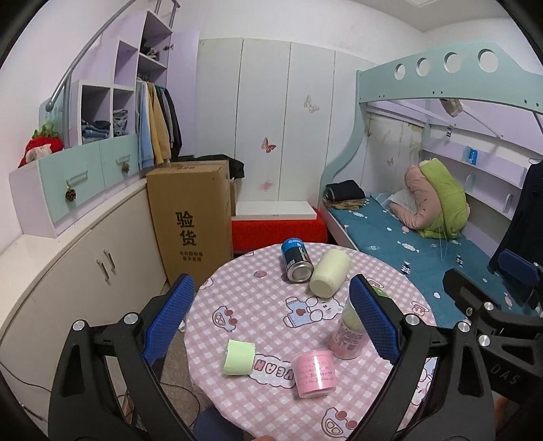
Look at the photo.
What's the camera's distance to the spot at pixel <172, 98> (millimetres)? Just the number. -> 1304
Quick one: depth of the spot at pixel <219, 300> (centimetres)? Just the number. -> 42.0
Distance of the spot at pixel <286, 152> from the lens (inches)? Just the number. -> 66.2
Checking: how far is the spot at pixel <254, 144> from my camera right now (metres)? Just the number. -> 1.632
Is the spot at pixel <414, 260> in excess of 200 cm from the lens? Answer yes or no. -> no
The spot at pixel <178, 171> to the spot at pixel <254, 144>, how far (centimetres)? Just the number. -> 81.1
